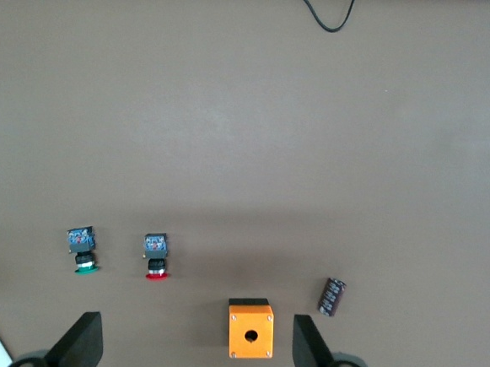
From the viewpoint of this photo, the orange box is 53.6 cm away.
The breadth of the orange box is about 7.1 cm.
